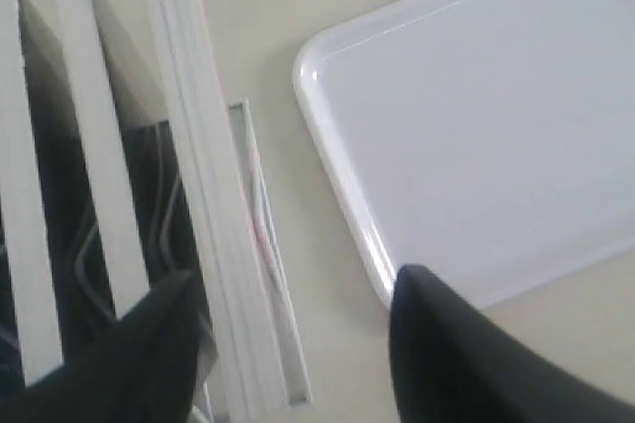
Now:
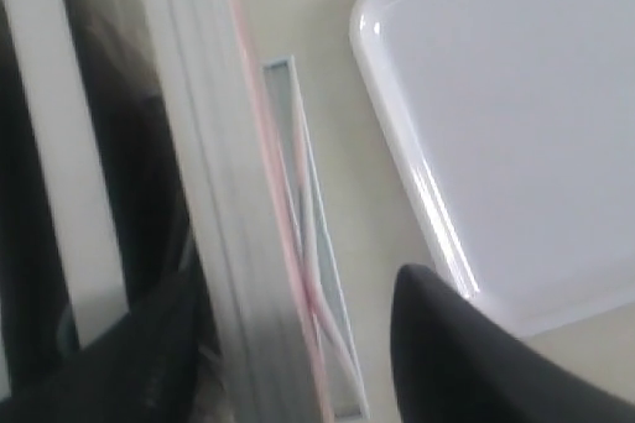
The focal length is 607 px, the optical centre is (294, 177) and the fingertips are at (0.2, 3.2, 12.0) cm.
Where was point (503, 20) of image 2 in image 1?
[415, 70]
